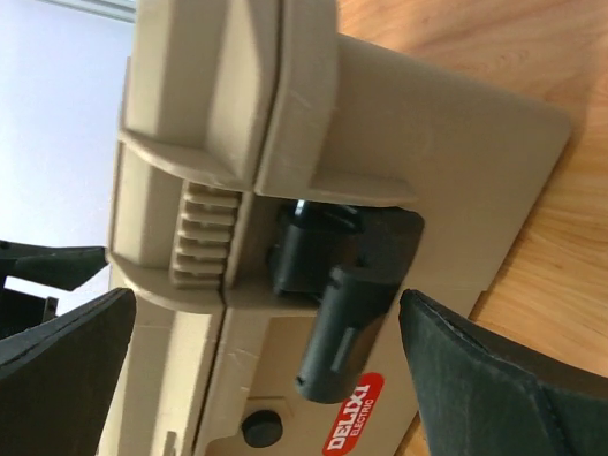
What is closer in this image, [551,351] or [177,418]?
[177,418]

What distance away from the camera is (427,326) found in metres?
0.123

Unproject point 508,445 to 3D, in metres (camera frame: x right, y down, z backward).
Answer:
(0.036, 0.038, -0.079)

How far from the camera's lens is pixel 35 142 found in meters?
0.803

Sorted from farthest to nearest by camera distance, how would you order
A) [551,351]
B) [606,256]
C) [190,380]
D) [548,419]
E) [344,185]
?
[551,351], [606,256], [190,380], [344,185], [548,419]

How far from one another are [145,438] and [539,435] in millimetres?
227

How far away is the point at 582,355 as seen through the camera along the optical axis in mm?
224

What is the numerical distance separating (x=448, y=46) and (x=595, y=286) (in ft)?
0.666

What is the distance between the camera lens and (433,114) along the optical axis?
190 mm

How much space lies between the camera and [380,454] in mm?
328

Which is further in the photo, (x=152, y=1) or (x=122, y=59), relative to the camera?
(x=122, y=59)

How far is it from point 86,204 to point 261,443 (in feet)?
2.426

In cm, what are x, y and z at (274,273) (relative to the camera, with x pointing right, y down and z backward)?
(-1.2, 1.8, -18.0)

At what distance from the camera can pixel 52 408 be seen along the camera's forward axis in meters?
0.095

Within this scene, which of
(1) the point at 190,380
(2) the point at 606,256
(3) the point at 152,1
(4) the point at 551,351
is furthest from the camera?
(4) the point at 551,351

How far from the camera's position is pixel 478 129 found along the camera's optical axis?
0.205 metres

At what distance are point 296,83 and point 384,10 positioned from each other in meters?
0.340

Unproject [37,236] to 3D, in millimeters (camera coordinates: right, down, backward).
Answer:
(-509, 16, -828)

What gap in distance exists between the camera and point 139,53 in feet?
0.478

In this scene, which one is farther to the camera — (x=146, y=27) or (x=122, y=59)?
(x=122, y=59)

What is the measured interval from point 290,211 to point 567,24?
198 mm

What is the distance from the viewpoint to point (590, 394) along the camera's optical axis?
0.212 ft

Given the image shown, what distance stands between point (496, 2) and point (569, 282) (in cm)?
18.7
